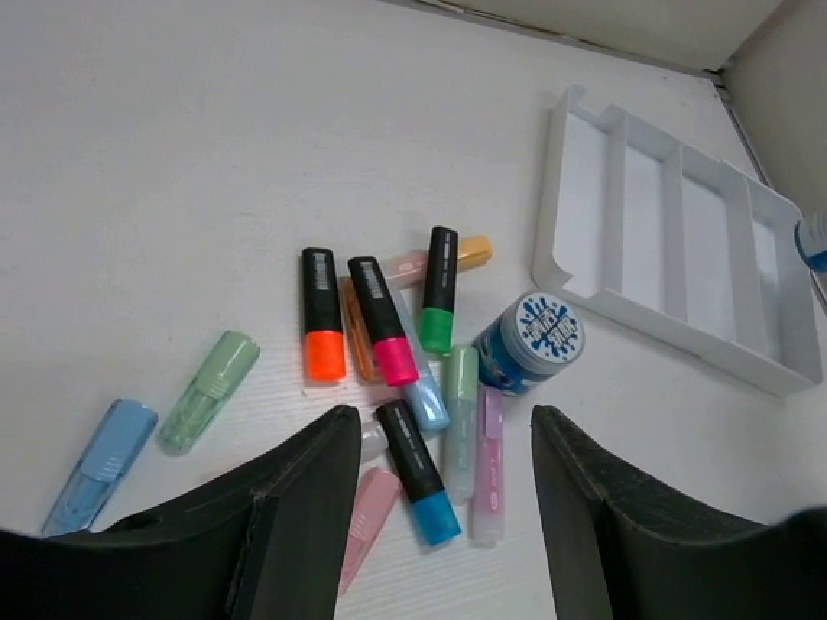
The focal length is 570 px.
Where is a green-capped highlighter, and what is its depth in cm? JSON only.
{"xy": [236, 353], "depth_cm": 37.0}
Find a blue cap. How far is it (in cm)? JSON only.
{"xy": [123, 432], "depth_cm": 32.5}
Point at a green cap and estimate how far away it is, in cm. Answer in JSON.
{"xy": [435, 331], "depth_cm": 44.0}
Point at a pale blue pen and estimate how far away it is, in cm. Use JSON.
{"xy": [425, 398], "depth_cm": 41.2}
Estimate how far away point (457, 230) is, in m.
0.509
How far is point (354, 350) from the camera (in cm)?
42.2
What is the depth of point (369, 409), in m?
0.409
